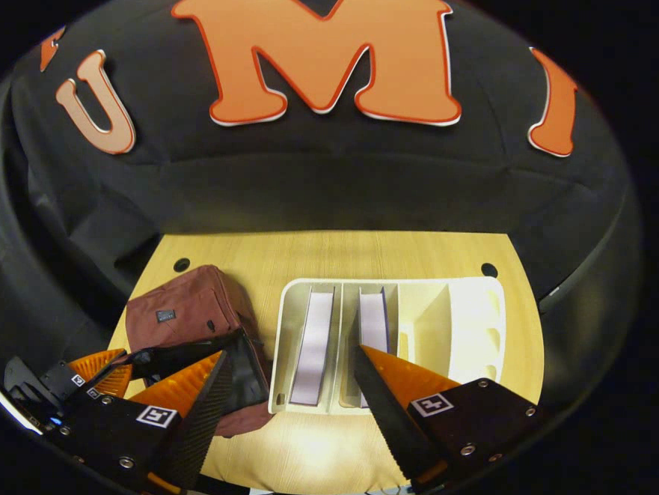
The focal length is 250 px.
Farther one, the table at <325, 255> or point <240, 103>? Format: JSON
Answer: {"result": "table at <325, 255>"}
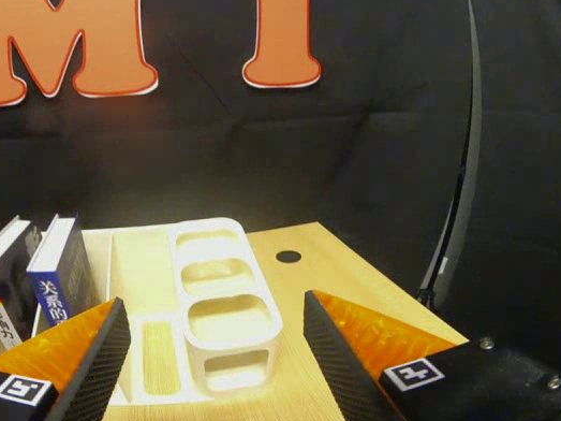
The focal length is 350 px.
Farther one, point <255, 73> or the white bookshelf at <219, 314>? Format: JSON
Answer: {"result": "point <255, 73>"}
